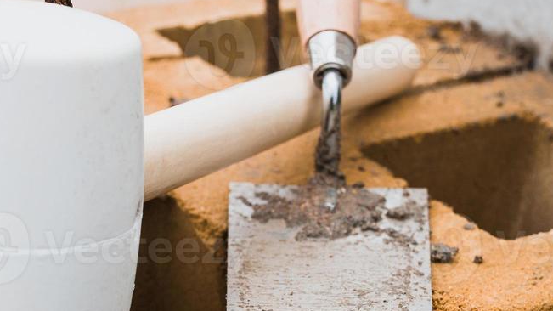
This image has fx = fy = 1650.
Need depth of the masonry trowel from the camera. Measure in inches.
31.2 inches.
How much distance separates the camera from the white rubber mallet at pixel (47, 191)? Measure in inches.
24.4 inches.
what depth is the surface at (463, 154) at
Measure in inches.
37.2 inches.
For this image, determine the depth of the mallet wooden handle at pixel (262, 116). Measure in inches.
31.7 inches.
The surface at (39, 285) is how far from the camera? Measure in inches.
24.8 inches.
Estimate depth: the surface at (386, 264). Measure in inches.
30.0 inches.
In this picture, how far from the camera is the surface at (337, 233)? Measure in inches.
30.9 inches.
